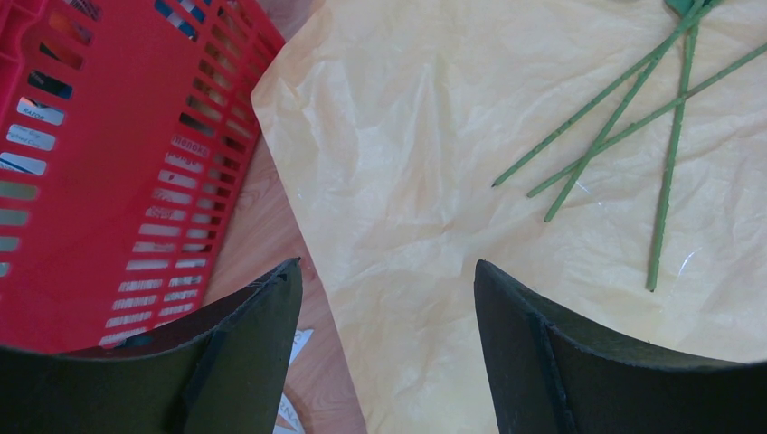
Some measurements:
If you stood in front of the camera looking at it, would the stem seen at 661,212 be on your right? no
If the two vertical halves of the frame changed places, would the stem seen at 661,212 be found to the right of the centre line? no
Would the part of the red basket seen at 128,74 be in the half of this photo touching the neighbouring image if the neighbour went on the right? no
